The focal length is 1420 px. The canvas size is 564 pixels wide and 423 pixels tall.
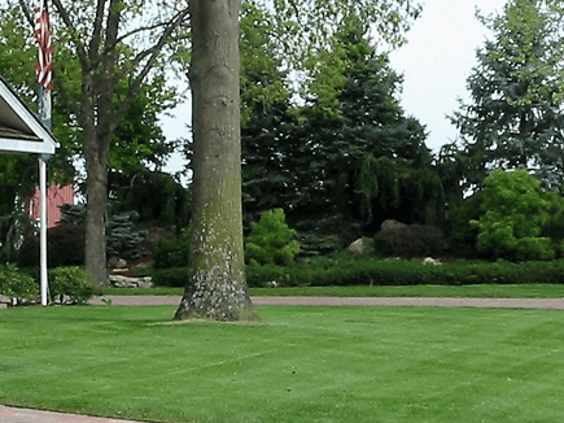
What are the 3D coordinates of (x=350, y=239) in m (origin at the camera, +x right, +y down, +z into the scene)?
(2.26, 0.91, 46.35)

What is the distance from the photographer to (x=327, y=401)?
493 inches

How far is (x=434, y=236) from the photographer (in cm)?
4301

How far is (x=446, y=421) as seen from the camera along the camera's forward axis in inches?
454

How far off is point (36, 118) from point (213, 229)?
24.4 ft

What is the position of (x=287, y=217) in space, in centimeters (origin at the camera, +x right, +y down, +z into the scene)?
(18, 20, 4823)

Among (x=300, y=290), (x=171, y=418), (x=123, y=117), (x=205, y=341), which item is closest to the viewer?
(x=171, y=418)

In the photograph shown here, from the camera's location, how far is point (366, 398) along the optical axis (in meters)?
12.7

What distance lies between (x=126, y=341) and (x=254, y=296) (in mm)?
16479

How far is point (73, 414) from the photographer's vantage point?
12.2 metres

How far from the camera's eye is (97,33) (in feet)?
121

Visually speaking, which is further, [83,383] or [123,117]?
[123,117]

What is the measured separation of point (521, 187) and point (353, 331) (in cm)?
2290

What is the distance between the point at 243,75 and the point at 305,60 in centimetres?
386

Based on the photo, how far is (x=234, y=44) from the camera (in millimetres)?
20353

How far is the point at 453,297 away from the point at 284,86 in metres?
9.11

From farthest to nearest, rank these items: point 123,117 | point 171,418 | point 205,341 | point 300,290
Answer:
point 123,117
point 300,290
point 205,341
point 171,418

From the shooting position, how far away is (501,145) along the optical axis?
4682cm

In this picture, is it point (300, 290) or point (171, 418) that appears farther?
point (300, 290)

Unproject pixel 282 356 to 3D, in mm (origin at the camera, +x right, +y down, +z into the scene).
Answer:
(1, 1620, 15865)

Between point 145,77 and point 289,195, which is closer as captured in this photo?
point 145,77

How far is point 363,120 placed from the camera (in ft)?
157

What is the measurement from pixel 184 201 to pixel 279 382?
3385 cm
